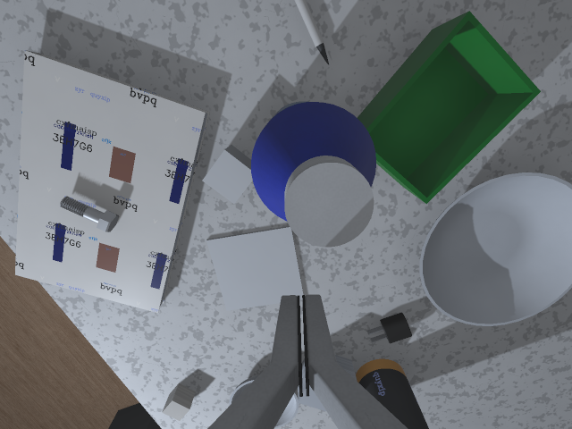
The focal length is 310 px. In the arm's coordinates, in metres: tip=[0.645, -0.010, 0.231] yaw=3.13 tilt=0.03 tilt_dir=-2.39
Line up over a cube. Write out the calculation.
Cube: pixel (230, 174)
Spot straight below the gripper: (291, 175)
Gap right in the picture ≈ -0.055 m
Gap up in the picture ≈ 0.011 m
Picture right, in the arm's axes = (cos(yaw), sin(yaw)) = (cos(3.13), sin(3.13)) = (-1.000, 0.012)
Picture up, in the arm's axes = (-sin(yaw), cos(yaw)) = (-0.012, -1.000)
Move = gap right · picture right + gap up · picture up = -0.055 · (-1.000, 0.012) + 0.011 · (-0.012, -1.000) = (0.055, -0.012) m
Target = tip + move = (0.645, -0.010) + (0.055, -0.012) = (0.700, -0.022) m
Length of the move = √(0.055² + (-0.012)²) = 0.056 m
Already lined up (within 0.02 m)? 0.056 ≥ 0.02, so no
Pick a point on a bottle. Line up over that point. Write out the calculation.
Bottle: pixel (320, 182)
Spot straight below the gripper: (291, 175)
Gap right in the picture ≈ 0.007 m
Gap up in the picture ≈ 0.045 m (measured in the arm's xy plane; from this camera angle, the point appears below the landing spot)
Picture right, in the arm's axes = (cos(yaw), sin(yaw)) = (cos(3.13), sin(3.13)) = (-1.000, 0.012)
Picture up, in the arm's axes = (-sin(yaw), cos(yaw)) = (-0.012, -1.000)
Move = gap right · picture right + gap up · picture up = 0.007 · (-1.000, 0.012) + 0.045 · (-0.012, -1.000) = (-0.008, -0.045) m
Target = tip + move = (0.645, -0.010) + (-0.008, -0.045) = (0.637, -0.055) m
Length of the move = √((-0.008)² + (-0.045)²) = 0.046 m
Already lined up (within 0.02 m)? 0.046 ≥ 0.02, so no
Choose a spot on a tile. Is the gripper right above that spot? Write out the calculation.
Tile: pixel (256, 267)
Spot straight below the gripper: (291, 175)
Gap right in the picture ≈ -0.044 m
Gap up in the picture ≈ -0.102 m
Picture right, in the arm's axes = (cos(yaw), sin(yaw)) = (cos(3.13), sin(3.13)) = (-1.000, 0.012)
Picture up, in the arm's axes = (-sin(yaw), cos(yaw)) = (-0.012, -1.000)
Move = gap right · picture right + gap up · picture up = -0.044 · (-1.000, 0.012) + (-0.102) · (-0.012, -1.000) = (0.045, 0.101) m
Target = tip + move = (0.645, -0.010) + (0.045, 0.101) = (0.690, 0.091) m
Length of the move = √(0.045² + 0.101²) = 0.111 m
Lined up (within 0.02 m)? 0.111 ≥ 0.02, so no
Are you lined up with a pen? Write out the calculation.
Pen: pixel (312, 27)
Spot straight below the gripper: (291, 175)
Gap right in the picture ≈ 0.023 m
Gap up in the picture ≈ 0.127 m
Picture right, in the arm's axes = (cos(yaw), sin(yaw)) = (cos(3.13), sin(3.13)) = (-1.000, 0.012)
Picture up, in the arm's axes = (-sin(yaw), cos(yaw)) = (-0.012, -1.000)
Move = gap right · picture right + gap up · picture up = 0.023 · (-1.000, 0.012) + 0.127 · (-0.012, -1.000) = (-0.025, -0.127) m
Target = tip + move = (0.645, -0.010) + (-0.025, -0.127) = (0.620, -0.137) m
Length of the move = √((-0.025)² + (-0.127)²) = 0.129 m
Lined up (within 0.02 m)? 0.129 ≥ 0.02, so no
